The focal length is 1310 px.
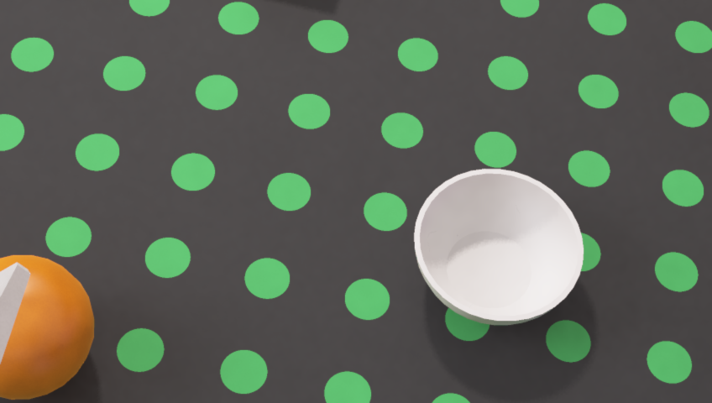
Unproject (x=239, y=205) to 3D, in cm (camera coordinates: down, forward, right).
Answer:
(0.2, 76.9, -6.8)

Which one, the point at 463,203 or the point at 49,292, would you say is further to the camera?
the point at 463,203

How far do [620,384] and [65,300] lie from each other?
0.307 metres

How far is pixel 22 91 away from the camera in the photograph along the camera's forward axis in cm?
79.5

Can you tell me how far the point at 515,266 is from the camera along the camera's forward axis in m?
0.759

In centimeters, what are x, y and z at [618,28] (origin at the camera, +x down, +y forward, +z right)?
(-11.3, 85.4, 17.1)

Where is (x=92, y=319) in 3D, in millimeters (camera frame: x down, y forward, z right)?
(62, 686, -138)

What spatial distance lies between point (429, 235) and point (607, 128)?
149 mm

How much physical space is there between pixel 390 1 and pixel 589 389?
285 mm

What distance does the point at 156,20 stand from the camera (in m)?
0.828

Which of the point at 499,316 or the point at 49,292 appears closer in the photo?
the point at 49,292

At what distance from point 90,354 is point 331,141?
19.4 cm

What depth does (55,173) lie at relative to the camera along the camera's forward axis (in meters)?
0.770

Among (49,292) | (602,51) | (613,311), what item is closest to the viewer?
(49,292)

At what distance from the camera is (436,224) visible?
752 millimetres

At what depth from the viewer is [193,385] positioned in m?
0.713

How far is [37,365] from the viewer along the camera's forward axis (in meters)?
0.655

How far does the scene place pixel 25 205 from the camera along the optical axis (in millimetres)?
758

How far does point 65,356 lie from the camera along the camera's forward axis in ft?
2.177

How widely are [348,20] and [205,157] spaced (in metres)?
0.136

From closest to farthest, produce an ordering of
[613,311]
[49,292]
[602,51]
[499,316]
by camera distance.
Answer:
[49,292] → [499,316] → [613,311] → [602,51]

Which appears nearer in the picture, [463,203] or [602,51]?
[463,203]

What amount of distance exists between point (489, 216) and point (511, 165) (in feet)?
0.150
